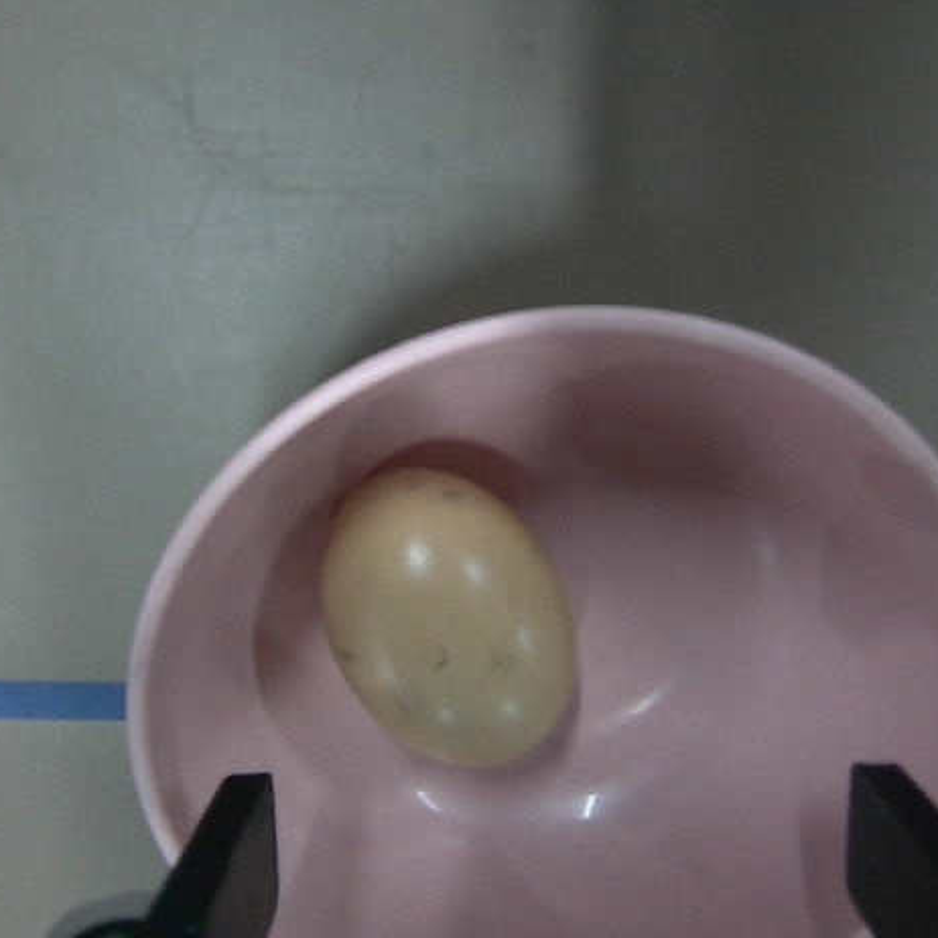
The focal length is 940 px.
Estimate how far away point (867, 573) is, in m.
0.16
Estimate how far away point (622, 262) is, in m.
0.18
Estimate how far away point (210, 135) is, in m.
0.17
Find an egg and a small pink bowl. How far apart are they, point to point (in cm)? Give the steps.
Egg: pixel (445, 612), depth ≈ 15.8 cm
Small pink bowl: pixel (774, 563), depth ≈ 17.8 cm
Offset in the image plane ≈ 6.2 cm
Depth offset = 17.8 - 15.8 = 2.0 cm
Total distance = √(offset in the image plane² + depth offset²) = √(6.2² + 2.0²) = 6.5 cm
